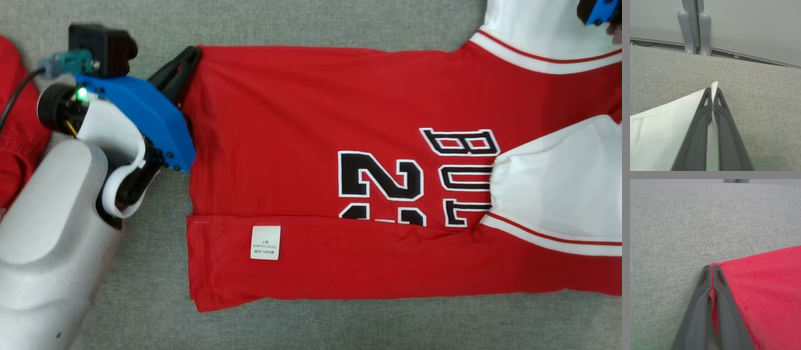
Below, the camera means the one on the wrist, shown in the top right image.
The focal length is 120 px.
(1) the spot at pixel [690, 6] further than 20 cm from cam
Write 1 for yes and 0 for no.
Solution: 1
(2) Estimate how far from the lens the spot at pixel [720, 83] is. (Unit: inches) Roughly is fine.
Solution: Depth: 6 in.
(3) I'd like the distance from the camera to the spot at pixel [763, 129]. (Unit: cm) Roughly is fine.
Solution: About 14 cm from the camera.
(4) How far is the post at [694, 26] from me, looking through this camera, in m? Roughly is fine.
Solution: Maybe 0.39 m.
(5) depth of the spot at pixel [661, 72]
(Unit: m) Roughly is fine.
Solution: It's about 0.16 m away.
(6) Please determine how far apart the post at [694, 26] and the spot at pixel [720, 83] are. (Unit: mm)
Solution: roughly 310 mm
